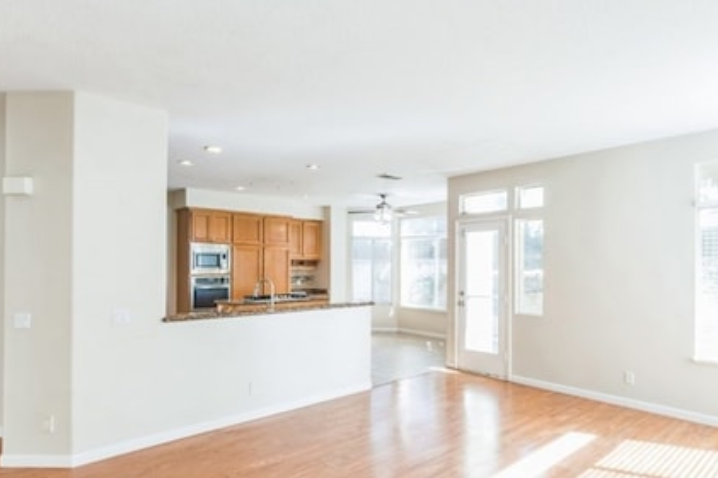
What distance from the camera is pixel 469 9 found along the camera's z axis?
2.33m

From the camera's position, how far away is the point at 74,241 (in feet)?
11.9

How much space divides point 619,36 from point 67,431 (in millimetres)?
4425

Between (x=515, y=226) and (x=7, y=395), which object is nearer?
(x=7, y=395)

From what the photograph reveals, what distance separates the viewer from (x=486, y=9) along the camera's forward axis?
7.64 feet

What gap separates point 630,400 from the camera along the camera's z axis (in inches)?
183

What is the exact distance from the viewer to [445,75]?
3161mm

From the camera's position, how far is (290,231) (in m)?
9.15

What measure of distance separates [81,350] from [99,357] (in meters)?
0.14

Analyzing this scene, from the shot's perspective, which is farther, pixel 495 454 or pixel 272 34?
pixel 495 454

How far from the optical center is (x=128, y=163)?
3.90 m

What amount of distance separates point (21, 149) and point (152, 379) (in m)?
1.98

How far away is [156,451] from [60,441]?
25.6 inches

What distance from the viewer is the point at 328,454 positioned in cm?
359

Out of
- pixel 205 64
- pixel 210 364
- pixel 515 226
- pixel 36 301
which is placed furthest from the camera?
pixel 515 226

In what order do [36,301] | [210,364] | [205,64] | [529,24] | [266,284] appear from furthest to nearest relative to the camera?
[266,284], [210,364], [36,301], [205,64], [529,24]

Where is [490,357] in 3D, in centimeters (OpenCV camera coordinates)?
(174, 157, 605)

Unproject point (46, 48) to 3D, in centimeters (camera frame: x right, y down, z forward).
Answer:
(-177, -108, 292)

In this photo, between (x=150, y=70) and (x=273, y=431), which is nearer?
(x=150, y=70)

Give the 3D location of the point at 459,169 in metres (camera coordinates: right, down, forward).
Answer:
(1.33, -0.89, 6.20)

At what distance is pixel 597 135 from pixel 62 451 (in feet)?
17.1

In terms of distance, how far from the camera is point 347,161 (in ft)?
19.0

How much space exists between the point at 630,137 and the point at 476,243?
2.34 metres
